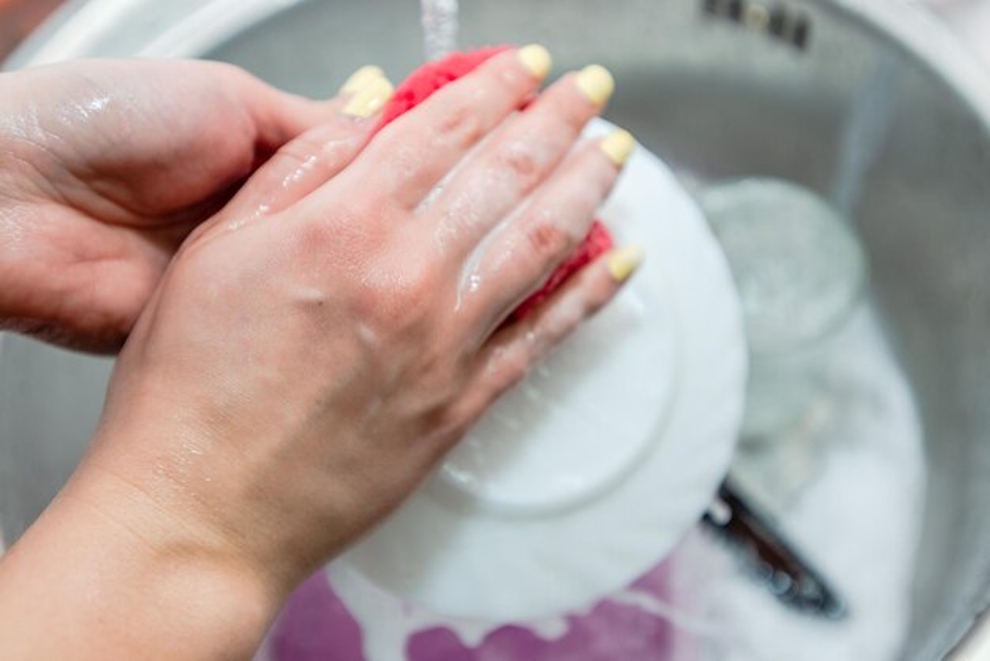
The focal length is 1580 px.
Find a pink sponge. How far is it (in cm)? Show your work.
Pixel: (449, 75)
Opposite edges: (424, 65), (573, 274)
Apparent size = √((573 − 424)² + (274 − 65)²) = 257 px
True size ≈ 8.5 cm
Depth = focal length × true size / apparent size = 1580 × 8.5 / 257 = 52.3 cm
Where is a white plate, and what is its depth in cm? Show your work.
Pixel: (587, 440)
Opposite edges: (454, 615), (720, 255)
Apparent size = √((720 − 454)² + (615 − 255)²) = 448 px
True size ≈ 15.5 cm
Depth = focal length × true size / apparent size = 1580 × 15.5 / 448 = 54.7 cm
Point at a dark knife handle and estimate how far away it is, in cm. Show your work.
Pixel: (772, 555)
Opposite edges: (715, 500), (840, 619)
Apparent size = √((840 − 715)² + (619 − 500)²) = 173 px
True size ≈ 7.0 cm
Depth = focal length × true size / apparent size = 1580 × 7.0 / 173 = 63.9 cm
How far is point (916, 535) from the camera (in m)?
0.65
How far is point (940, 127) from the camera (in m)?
0.59
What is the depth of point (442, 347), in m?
0.49
